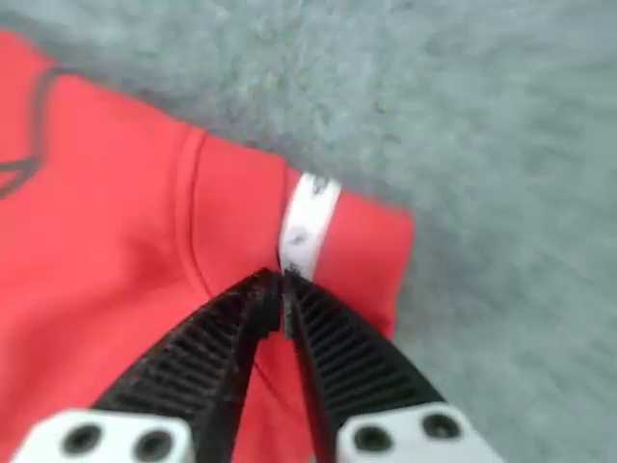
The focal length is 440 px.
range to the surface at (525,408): 14.5 centimeters
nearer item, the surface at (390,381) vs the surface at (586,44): the surface at (390,381)
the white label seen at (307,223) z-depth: 11.9 centimeters
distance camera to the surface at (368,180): 11.9 centimeters
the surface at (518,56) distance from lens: 10.8 centimeters
